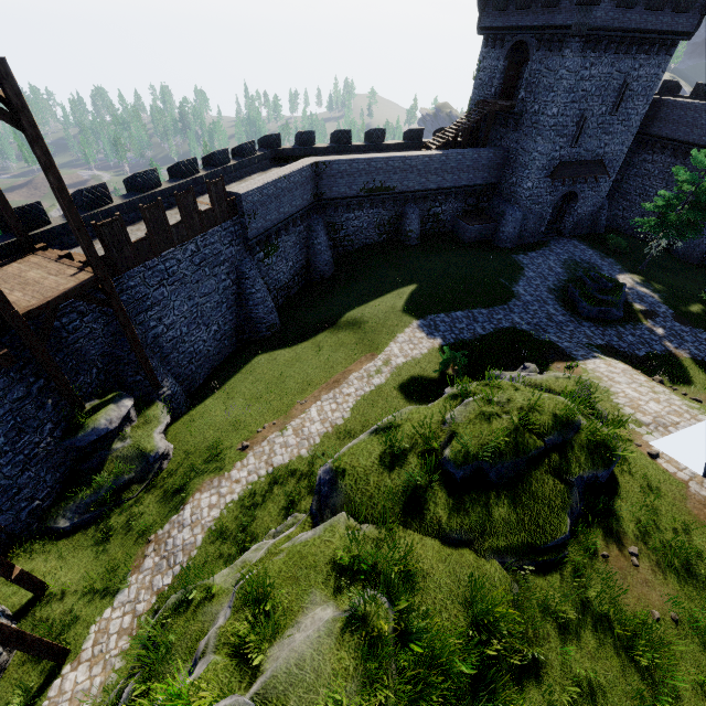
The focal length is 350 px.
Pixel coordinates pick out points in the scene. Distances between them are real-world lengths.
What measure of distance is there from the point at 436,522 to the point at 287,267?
21.9 metres

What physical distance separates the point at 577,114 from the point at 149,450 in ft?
114

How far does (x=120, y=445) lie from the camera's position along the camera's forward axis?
46.8 ft

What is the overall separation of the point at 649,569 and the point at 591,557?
122 cm

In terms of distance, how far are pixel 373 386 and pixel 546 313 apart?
42.6ft

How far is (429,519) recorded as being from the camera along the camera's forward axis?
321 inches

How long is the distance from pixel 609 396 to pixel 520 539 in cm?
841

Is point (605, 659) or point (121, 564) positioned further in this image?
point (121, 564)

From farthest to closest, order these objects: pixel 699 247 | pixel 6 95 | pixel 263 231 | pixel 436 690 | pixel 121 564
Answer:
pixel 699 247 → pixel 263 231 → pixel 121 564 → pixel 6 95 → pixel 436 690

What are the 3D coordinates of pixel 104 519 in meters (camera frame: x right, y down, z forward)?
(-9.26, 6.18, 13.14)

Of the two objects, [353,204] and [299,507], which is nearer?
[299,507]

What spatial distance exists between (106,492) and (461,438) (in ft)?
44.0

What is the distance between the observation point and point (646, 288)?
84.4ft

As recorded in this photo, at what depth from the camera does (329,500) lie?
8953 mm

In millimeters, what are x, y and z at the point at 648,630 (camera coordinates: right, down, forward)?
(5731, 5388, 6855)

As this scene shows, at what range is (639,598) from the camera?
7.55 m

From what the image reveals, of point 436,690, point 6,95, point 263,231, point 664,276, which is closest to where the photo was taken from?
point 436,690

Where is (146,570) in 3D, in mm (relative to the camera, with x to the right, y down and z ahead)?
(-6779, 7141, 11570)

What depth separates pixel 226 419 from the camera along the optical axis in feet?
55.9

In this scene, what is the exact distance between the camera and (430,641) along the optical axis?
615cm

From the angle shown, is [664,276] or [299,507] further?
[664,276]

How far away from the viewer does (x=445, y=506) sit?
824 centimetres

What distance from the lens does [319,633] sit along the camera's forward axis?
19.6 feet
